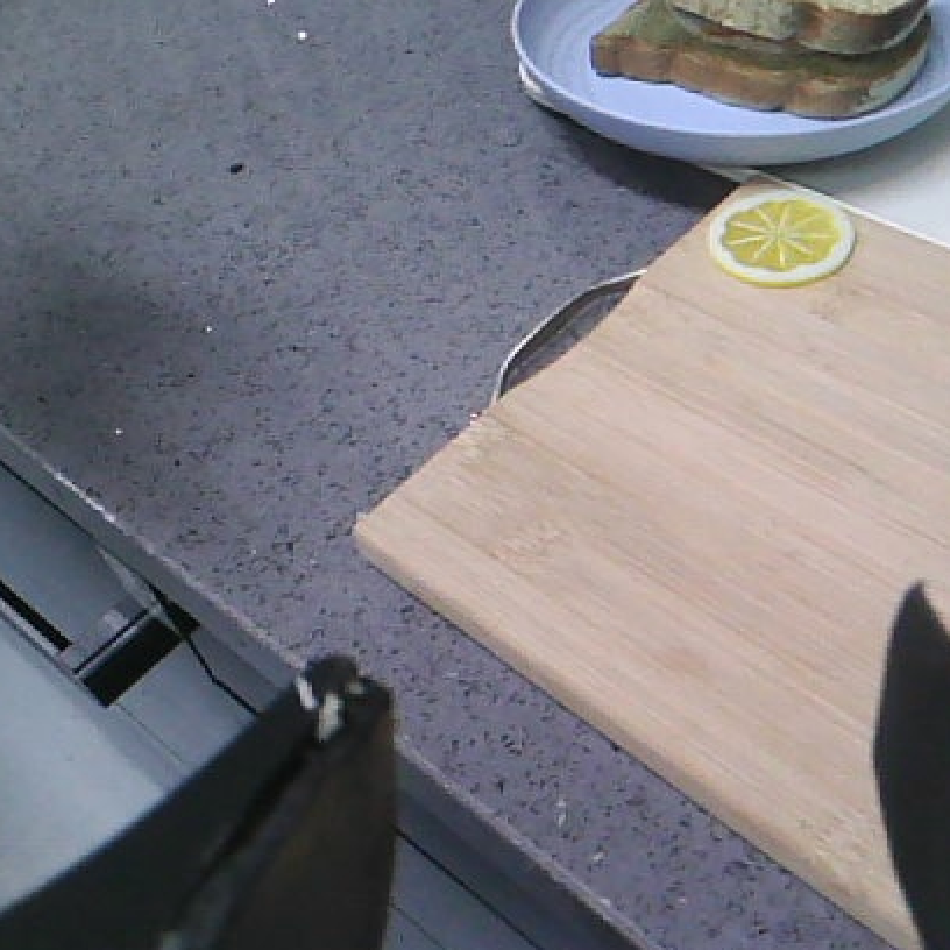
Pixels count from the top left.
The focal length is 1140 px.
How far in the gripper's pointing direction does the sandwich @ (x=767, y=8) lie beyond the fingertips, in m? 0.424 metres ahead.
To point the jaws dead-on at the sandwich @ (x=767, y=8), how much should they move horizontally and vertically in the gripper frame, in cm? Go 6.4 centimetres right and 6.2 centimetres up.
